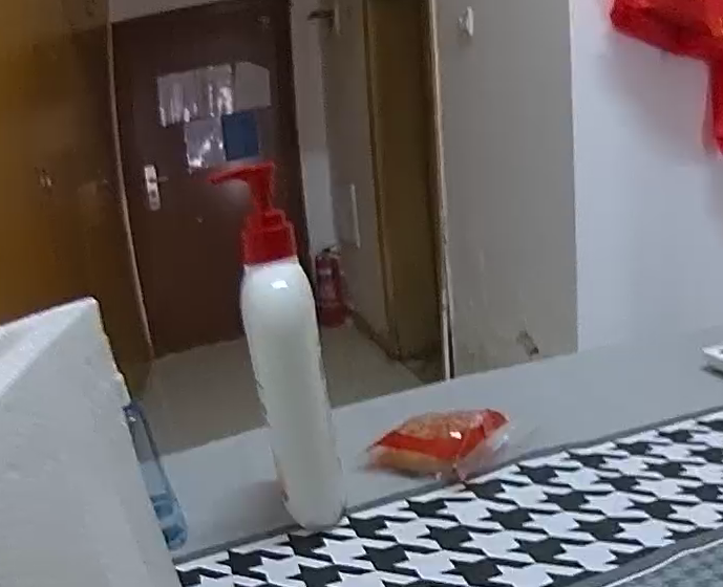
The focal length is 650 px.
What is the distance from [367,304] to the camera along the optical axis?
3.363 metres

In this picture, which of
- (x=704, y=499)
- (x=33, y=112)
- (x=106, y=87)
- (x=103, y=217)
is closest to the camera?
(x=704, y=499)

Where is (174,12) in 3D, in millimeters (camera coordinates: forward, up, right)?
(3487, 1719, -1159)

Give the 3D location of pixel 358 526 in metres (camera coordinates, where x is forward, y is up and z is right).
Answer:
(0.343, -0.128, -0.004)

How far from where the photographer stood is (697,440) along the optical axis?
0.377 metres

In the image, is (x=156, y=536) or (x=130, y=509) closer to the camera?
(x=130, y=509)

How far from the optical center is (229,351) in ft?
11.842

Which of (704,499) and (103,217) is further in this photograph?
(103,217)

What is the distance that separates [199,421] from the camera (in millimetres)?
2661

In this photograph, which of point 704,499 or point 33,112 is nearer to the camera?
point 704,499

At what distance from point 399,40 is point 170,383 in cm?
196.7

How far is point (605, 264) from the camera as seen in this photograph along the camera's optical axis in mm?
1405

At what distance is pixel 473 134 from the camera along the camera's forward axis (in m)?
1.846

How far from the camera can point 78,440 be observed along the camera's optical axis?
0.613 ft

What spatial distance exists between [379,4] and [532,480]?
8.755ft

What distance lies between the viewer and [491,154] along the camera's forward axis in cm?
174.1

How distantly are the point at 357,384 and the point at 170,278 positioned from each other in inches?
61.58

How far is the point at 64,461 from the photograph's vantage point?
16.8 cm

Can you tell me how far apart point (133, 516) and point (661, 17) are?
1.407 m

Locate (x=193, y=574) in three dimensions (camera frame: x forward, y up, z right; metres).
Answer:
(0.321, -0.144, -0.097)

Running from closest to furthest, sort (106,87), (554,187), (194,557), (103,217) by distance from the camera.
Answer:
(194,557) < (554,187) < (103,217) < (106,87)

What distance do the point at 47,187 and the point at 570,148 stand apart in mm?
1540

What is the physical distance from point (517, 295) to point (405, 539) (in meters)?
1.445
